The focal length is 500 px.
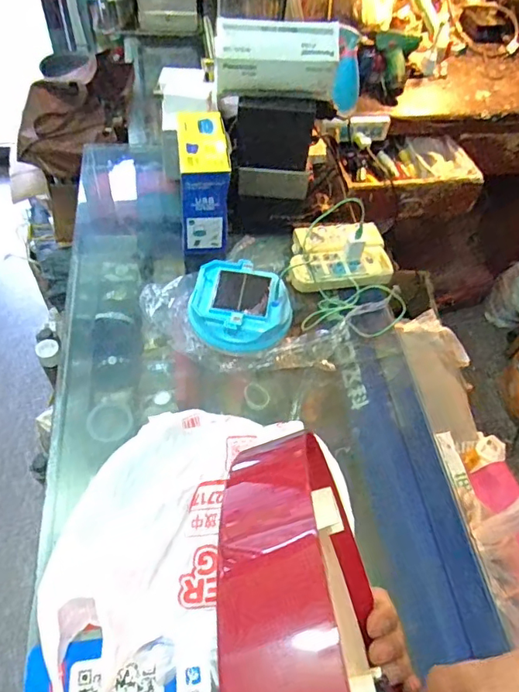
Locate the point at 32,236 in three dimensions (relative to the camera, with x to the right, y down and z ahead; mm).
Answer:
(-694, -336, 1543)

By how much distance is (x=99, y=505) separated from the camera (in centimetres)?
67.5

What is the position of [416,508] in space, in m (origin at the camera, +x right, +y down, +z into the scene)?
(0.236, 0.244, 0.758)

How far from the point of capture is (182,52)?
1.694 m

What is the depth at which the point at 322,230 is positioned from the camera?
1.039m

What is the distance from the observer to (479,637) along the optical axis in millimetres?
643

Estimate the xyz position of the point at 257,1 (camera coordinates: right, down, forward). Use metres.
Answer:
(-0.005, -0.843, 1.233)

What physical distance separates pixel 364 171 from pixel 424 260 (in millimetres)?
829

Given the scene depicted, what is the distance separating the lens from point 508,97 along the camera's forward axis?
1.496 m

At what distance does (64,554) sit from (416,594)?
1.558 ft

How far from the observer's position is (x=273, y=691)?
14.5cm

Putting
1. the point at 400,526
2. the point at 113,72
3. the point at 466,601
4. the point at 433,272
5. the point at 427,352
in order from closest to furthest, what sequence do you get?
the point at 466,601 → the point at 400,526 → the point at 427,352 → the point at 113,72 → the point at 433,272

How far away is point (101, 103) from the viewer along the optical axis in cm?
139.1

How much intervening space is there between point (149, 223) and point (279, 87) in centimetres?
40.9

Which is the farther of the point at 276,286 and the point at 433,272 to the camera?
the point at 433,272

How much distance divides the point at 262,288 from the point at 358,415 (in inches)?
10.76

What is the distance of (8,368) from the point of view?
1.787 metres

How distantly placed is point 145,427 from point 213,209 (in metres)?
0.425

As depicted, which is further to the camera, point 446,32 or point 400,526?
point 446,32

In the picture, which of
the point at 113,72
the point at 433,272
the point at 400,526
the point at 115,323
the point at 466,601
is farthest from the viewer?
the point at 433,272

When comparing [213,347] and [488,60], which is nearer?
[213,347]

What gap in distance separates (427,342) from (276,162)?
55.0 cm

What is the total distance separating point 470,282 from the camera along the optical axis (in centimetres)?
204.6
